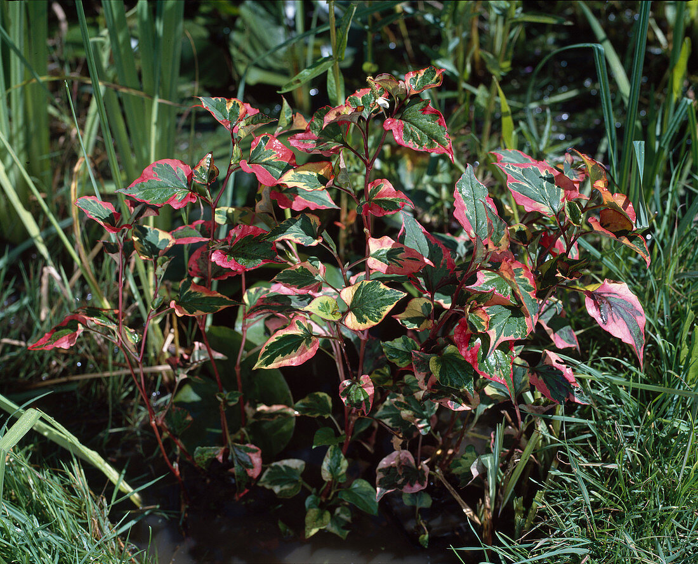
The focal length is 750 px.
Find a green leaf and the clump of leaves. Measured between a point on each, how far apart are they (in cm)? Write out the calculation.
Green leaf: pixel (162, 185), depth ≈ 50.4 cm
Clump of leaves: pixel (367, 293), depth ≈ 50.4 cm
Difference across the image ≈ 15.5 cm
Depth difference = 50.4 - 50.4 = 0.0 cm
Total distance = √(difference across the image² + depth difference²) = √(15.5² + 0.0²) = 15.5 cm
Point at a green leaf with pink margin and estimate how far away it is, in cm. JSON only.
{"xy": [618, 313], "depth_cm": 49.8}
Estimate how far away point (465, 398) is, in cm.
52.1
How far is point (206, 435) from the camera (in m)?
0.655
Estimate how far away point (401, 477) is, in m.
0.568
